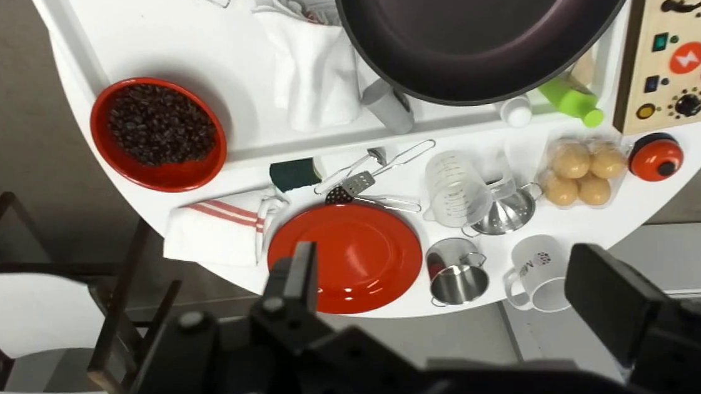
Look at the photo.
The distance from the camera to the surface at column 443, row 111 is 61 centimetres.
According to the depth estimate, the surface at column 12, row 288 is 128 centimetres from the camera.
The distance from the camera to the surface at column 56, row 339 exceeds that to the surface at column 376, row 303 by 67 centimetres.
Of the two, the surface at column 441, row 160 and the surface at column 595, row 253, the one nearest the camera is the surface at column 595, row 253.
